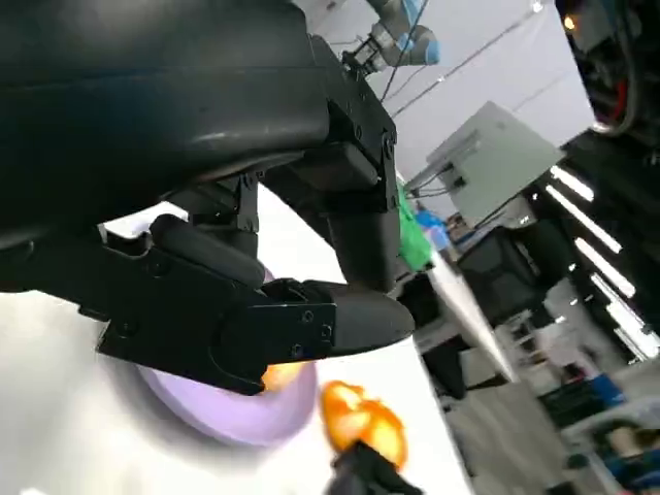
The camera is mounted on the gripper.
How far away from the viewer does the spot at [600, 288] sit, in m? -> 5.27
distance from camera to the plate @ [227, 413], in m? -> 0.29
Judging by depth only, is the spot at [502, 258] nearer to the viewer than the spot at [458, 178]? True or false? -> false
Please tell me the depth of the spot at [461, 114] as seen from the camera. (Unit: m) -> 2.26
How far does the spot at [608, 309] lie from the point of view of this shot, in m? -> 5.24
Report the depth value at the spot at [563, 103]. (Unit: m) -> 2.19
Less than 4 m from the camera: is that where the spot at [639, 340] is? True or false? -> false
